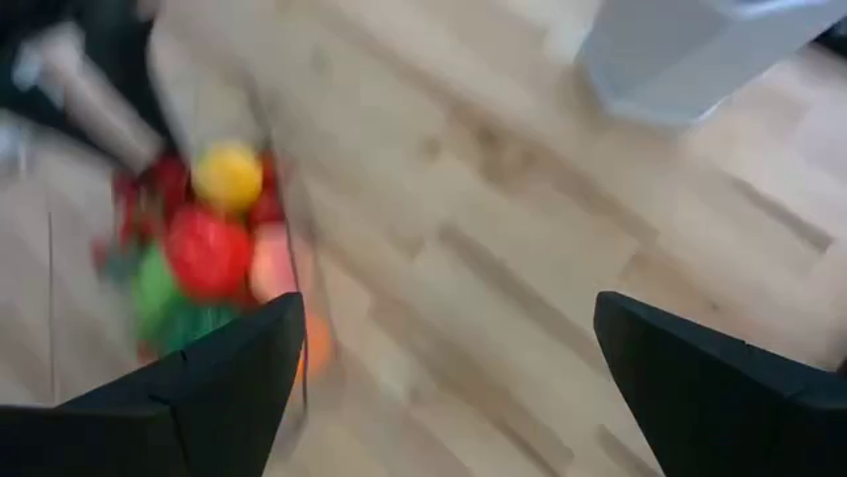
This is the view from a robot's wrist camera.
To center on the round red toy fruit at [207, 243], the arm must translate left.
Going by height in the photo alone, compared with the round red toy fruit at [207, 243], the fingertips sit lower.
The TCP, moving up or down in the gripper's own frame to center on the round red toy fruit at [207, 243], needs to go 5 centimetres down.
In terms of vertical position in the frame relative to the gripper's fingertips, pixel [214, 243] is further up.
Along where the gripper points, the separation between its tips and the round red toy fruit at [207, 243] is 17 centimetres.
